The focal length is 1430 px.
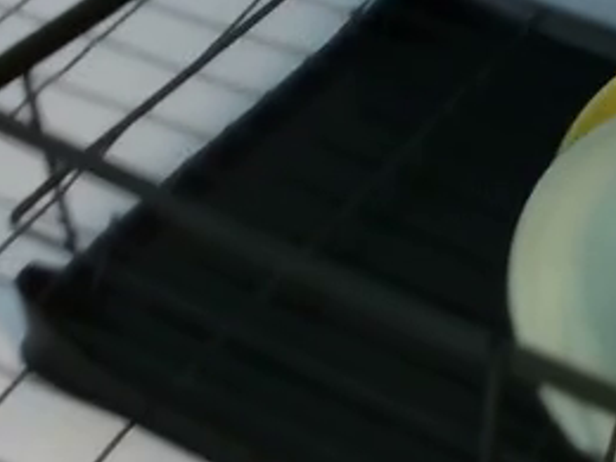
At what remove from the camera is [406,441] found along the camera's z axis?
0.533 metres

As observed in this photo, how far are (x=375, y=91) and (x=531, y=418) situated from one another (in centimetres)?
21.6

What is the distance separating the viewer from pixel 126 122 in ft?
2.215

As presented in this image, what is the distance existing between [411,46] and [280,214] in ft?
0.439

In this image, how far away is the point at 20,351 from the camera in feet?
1.938

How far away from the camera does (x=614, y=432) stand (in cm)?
45.0

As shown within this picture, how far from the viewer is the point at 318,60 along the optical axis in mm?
701

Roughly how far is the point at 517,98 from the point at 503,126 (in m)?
0.023

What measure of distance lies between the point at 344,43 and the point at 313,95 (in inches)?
1.60

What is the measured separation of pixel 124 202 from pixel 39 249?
42 mm

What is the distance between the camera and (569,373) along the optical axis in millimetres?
410

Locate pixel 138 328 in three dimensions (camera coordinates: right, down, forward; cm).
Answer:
(-6.8, 3.9, 58.0)

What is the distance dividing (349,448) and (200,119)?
0.221 meters

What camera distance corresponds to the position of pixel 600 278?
437 mm

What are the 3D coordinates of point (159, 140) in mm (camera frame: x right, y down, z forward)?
(-69, -42, 684)

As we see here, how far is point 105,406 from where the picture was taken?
56.9 cm

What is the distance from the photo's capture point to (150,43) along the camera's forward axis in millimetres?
738

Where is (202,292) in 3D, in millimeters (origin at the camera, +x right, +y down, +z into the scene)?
(-43, 25, 593)
